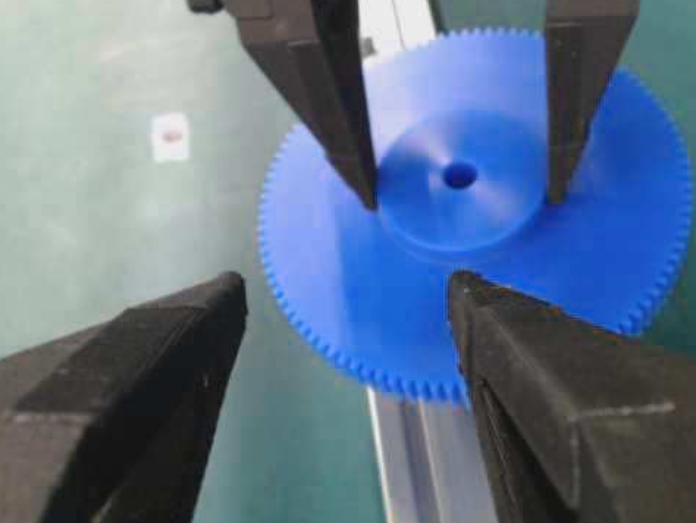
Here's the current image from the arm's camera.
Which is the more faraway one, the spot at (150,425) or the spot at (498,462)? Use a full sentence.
Between the spot at (150,425) and the spot at (498,462), the greater distance from the camera belongs to the spot at (498,462).
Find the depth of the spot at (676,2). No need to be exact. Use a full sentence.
Measured from the camera, the spot at (676,2) is 0.51 metres away.
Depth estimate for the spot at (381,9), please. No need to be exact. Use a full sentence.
The scene depth at the spot at (381,9) is 0.49 metres.
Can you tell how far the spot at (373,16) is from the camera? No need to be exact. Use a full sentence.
From the lens, the spot at (373,16) is about 0.49 metres away.
